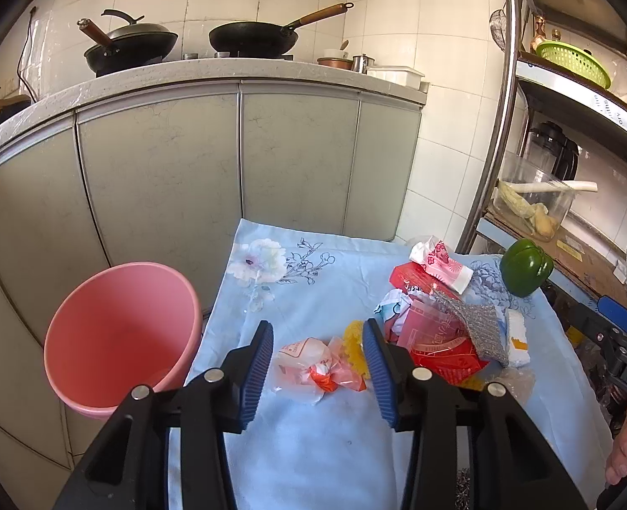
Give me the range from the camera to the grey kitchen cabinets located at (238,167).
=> approximately 24.3 inches
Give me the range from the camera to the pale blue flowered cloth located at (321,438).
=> approximately 6.5 inches
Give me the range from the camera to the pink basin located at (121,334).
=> approximately 12.3 inches
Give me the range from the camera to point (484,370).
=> approximately 8.5 inches
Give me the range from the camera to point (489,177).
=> approximately 18.2 inches
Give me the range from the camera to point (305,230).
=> approximately 34.5 inches
